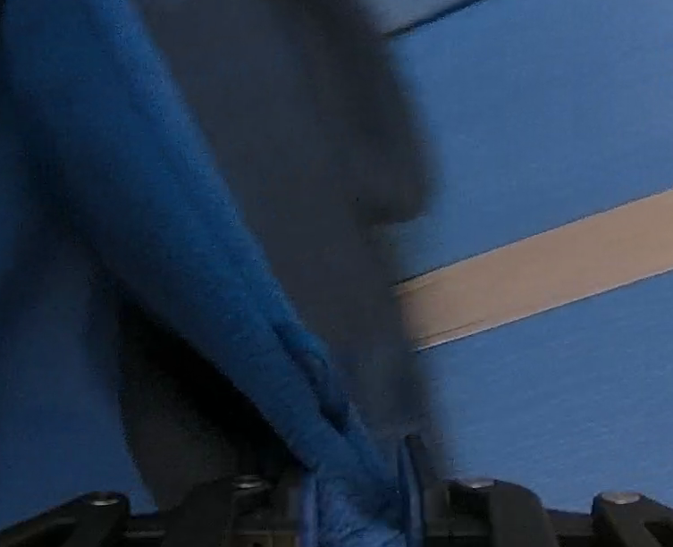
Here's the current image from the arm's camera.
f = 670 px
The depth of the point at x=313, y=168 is 0.339 m.
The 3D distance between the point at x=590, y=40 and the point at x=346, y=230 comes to 0.202 m.
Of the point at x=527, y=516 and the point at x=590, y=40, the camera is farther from the point at x=590, y=40.
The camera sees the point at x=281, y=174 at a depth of 0.317 m.
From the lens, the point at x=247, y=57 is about 0.320 m away.
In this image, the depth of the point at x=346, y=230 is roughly 0.349 m.
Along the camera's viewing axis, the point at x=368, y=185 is 0.364 m out.
